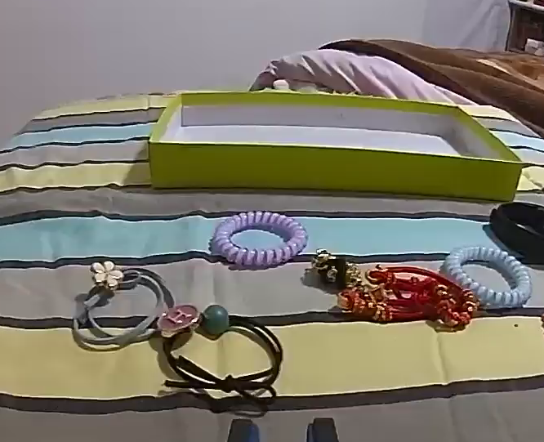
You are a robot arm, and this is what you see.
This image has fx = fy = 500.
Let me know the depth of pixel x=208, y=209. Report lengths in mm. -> 330 mm
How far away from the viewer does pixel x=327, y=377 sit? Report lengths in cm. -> 20.2 cm
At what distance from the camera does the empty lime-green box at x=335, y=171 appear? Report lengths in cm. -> 35.5 cm
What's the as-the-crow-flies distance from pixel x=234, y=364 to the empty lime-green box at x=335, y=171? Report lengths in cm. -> 18.6 cm
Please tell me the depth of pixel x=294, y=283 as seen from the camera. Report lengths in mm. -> 262 mm
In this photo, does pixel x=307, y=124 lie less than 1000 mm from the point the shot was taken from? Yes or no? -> Yes
